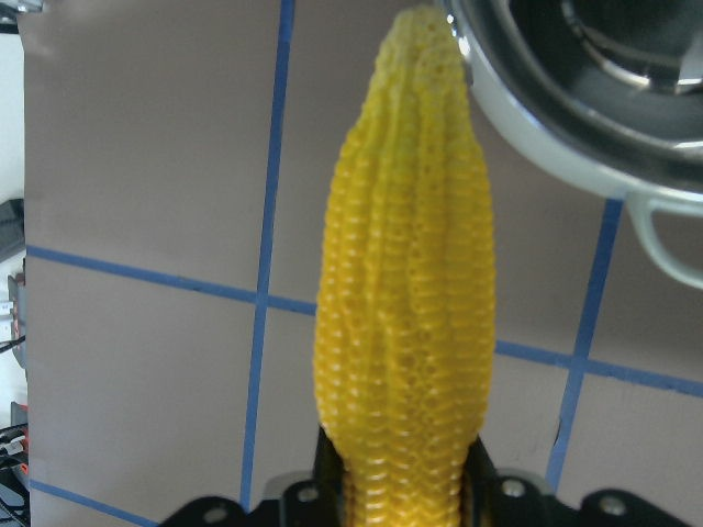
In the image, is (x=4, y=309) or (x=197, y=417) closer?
(x=197, y=417)

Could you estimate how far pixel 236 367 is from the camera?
1.377 ft

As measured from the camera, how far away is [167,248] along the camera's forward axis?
41.8 cm

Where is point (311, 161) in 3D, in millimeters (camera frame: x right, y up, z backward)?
(-33, 74, -374)

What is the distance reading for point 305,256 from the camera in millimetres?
387

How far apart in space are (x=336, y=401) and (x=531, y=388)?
0.277 meters

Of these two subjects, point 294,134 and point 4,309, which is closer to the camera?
point 294,134

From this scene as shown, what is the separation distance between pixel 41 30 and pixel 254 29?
193mm

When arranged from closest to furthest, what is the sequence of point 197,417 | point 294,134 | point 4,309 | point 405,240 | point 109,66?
point 405,240 < point 294,134 < point 109,66 < point 197,417 < point 4,309

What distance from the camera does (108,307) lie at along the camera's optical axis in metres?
0.445

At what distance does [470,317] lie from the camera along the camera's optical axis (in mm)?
117

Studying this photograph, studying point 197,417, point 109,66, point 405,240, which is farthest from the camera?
point 197,417

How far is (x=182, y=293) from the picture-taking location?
422 mm

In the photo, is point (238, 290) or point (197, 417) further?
point (197, 417)

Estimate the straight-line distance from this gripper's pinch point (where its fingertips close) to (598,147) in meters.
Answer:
0.144

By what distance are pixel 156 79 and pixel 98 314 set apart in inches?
8.23

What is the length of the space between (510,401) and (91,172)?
38.0 cm

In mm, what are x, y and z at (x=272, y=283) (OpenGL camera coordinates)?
(-65, -17, -398)

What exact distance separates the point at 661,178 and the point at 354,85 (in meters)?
0.218

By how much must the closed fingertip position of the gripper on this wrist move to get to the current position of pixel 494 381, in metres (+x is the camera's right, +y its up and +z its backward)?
(0.087, -0.027, -0.203)

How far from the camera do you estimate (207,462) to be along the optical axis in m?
0.444

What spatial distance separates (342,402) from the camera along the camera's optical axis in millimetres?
118

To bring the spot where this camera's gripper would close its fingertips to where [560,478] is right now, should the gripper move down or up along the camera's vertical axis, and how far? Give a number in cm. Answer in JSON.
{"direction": "down", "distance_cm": 9.6}

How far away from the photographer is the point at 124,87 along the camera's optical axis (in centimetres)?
40.4

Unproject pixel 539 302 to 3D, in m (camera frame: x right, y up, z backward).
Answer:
(0.125, -0.027, -0.347)

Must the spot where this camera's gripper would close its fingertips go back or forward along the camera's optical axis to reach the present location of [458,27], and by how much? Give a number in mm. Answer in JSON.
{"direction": "forward", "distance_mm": 59}

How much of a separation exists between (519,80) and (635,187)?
65mm
